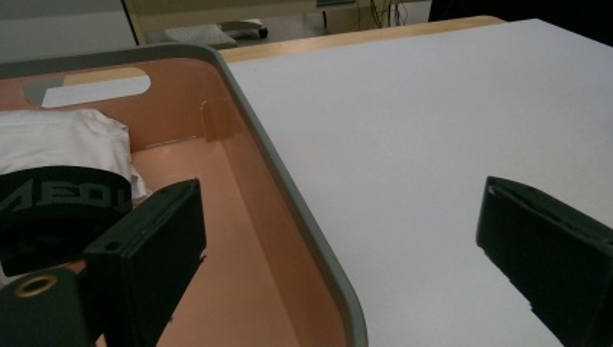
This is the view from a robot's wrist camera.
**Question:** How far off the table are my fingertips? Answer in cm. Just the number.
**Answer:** 10.6

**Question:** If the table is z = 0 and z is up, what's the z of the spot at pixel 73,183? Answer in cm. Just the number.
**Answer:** 7.0

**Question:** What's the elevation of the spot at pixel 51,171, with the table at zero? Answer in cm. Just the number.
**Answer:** 7.5

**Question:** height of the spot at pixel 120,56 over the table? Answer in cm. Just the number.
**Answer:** 8.6

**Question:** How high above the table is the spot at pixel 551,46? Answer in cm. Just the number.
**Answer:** 0.0

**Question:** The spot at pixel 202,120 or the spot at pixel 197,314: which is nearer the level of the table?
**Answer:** spot at pixel 197,314

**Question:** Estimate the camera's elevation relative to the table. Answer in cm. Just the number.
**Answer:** 19.0

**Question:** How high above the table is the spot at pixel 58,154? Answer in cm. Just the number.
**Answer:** 7.3

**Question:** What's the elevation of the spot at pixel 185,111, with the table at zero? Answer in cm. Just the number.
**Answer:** 3.4

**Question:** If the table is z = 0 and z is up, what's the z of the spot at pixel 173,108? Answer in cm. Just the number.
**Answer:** 3.8

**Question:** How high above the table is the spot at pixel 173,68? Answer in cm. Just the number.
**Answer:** 7.2

